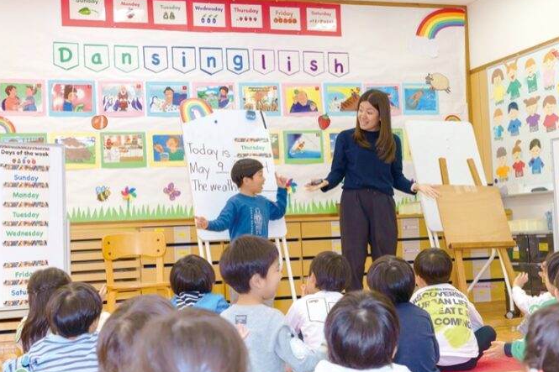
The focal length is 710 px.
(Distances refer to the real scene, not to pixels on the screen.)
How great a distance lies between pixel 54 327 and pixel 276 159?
13.8 ft

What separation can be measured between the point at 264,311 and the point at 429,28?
5070 mm

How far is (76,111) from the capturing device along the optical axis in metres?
5.80

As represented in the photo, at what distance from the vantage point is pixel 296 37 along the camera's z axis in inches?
253

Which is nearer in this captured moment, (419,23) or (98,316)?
(98,316)

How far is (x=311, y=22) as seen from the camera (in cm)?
647

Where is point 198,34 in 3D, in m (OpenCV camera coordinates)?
(-0.70, -1.32, 6.17)

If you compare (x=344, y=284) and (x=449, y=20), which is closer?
(x=344, y=284)

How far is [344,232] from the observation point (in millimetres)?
4228

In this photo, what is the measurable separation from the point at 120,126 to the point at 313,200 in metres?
1.78

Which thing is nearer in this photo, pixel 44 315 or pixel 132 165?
pixel 44 315

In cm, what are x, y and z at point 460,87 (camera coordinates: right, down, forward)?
(173, -94, 677)

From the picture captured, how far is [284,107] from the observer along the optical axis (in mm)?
6321

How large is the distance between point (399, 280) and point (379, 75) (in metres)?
4.23

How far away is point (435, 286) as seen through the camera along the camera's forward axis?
3.26 meters

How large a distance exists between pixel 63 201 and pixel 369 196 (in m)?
1.79

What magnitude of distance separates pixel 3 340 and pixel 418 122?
338cm

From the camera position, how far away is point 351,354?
1.58 m

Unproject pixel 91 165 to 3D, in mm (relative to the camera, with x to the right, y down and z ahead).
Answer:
(-1541, -165, 5785)

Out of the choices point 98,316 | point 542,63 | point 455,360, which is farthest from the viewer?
point 542,63

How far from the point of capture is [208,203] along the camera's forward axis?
4809 mm

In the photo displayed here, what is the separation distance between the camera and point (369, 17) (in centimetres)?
659

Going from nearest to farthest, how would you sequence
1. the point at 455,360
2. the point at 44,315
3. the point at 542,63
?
the point at 44,315 < the point at 455,360 < the point at 542,63
